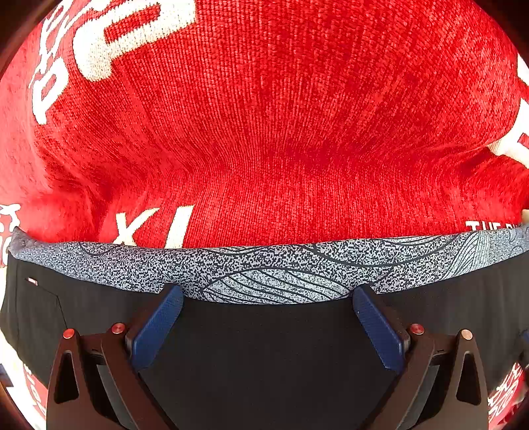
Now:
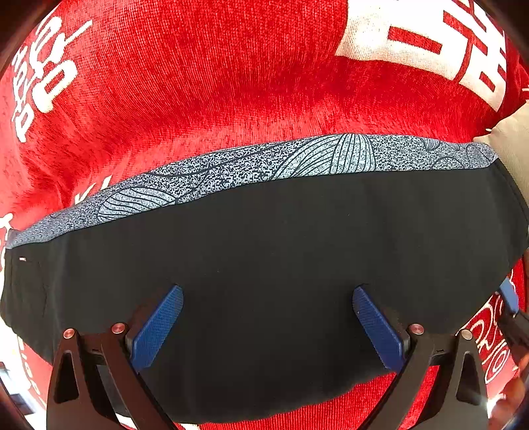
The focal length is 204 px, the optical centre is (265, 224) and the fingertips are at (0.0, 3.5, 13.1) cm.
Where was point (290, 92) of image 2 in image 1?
[433, 162]
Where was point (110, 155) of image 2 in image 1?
[188, 173]
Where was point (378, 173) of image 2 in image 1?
[488, 267]
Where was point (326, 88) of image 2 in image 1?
[457, 166]
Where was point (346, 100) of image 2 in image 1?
[464, 179]
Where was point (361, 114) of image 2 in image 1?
[469, 192]
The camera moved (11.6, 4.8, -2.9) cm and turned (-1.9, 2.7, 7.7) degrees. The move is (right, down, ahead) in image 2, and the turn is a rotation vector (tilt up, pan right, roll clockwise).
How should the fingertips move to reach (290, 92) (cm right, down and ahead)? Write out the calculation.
Match in image 1: (433, 162)
Lens distortion: too large to triangulate
Depth by eye ≈ 16.7 cm
Right of the camera ≈ 2.4 cm
Down from the camera ≈ -12.8 cm
Offset = (right, down, depth) − fingertips = (2.4, -12.8, 16.7) − (0.0, 3.5, 13.1) = (2.4, -16.3, 3.6) cm
If I closed now, would that point be between the fingertips? no
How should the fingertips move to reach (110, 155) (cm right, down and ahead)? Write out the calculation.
Match in image 1: (188, 173)
Lens distortion: too large to triangulate
Depth by eye ≈ 19.8 cm
Right of the camera ≈ -20.1 cm
Down from the camera ≈ -8.9 cm
Offset = (right, down, depth) − fingertips = (-20.1, -8.9, 19.8) − (0.0, 3.5, 13.1) = (-20.1, -12.4, 6.7) cm
If I closed now, would that point be between the fingertips? no
